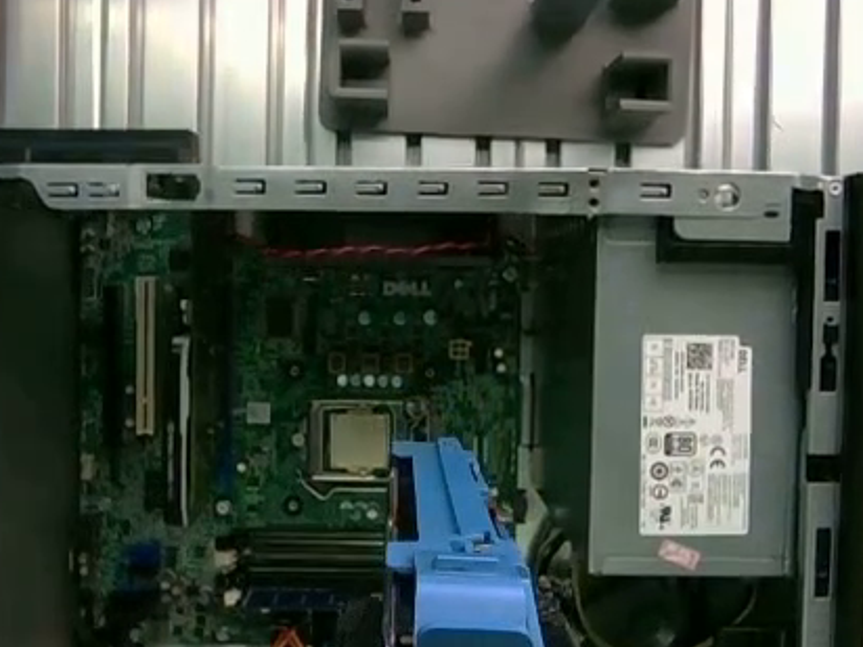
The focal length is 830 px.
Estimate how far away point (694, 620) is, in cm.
46.7
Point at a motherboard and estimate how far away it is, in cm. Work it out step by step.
Pixel: (252, 373)
Endpoints: (81, 428), (521, 431)
Apparent size = √((521 - 81)² + (431 - 428)²) = 440 px
Real size ≈ 24.3 cm
Distance = focal length · real size / apparent size = 830 · 24.3 / 440 = 45.8 cm
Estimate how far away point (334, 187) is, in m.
0.30
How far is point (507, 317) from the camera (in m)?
0.46
